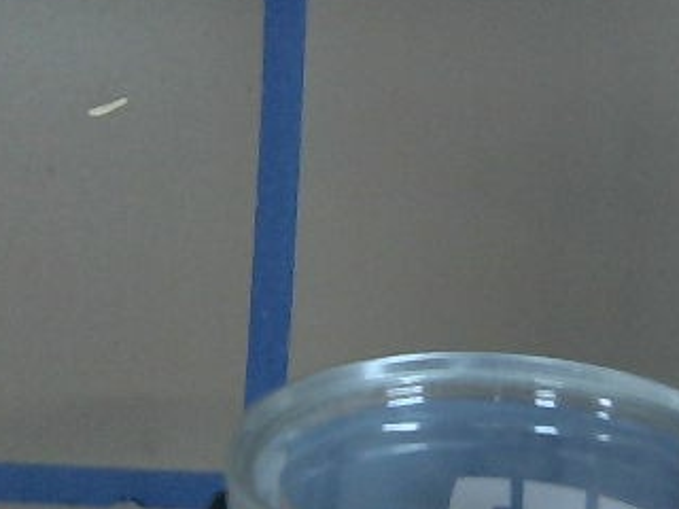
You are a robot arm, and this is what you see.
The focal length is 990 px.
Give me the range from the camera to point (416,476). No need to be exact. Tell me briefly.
Point (416,476) is at a depth of 211 millimeters.
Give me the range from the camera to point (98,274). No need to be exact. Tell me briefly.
Point (98,274) is at a depth of 244 millimeters.
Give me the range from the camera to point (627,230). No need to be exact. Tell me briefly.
Point (627,230) is at a depth of 241 millimeters.
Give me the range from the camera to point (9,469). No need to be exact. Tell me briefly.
Point (9,469) is at a depth of 251 millimeters.
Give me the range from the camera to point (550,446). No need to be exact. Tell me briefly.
Point (550,446) is at a depth of 212 millimeters.
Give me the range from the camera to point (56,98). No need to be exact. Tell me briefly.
Point (56,98) is at a depth of 238 millimeters.
